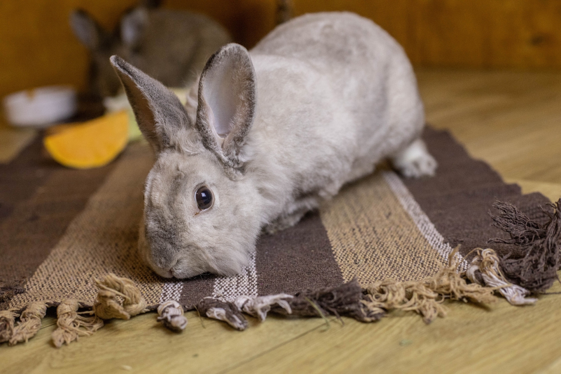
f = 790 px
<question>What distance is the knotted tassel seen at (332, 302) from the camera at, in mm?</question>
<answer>Maybe 531 mm.</answer>
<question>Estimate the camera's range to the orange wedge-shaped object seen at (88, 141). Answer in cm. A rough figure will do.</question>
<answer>Depth: 92 cm.</answer>
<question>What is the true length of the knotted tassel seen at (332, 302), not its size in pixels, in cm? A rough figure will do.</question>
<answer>About 8 cm, I think.</answer>
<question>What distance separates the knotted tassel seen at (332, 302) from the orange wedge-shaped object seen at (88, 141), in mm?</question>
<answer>About 490 mm.</answer>
